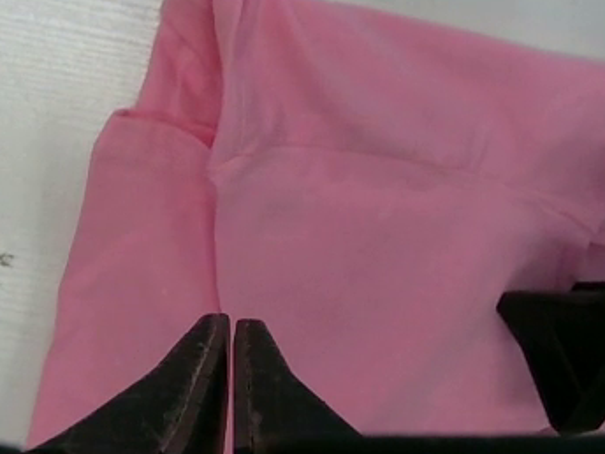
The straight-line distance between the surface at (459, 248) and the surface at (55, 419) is 0.216 metres.
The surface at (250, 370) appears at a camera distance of 0.107 metres.
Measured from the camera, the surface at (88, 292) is 0.312 metres away.
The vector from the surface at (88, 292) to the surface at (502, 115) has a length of 0.219 metres.
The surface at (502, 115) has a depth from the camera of 0.351 metres.
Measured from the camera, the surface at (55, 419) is 0.314 metres away.
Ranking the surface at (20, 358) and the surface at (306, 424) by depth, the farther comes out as the surface at (20, 358).
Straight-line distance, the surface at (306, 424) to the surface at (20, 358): 0.266 metres.
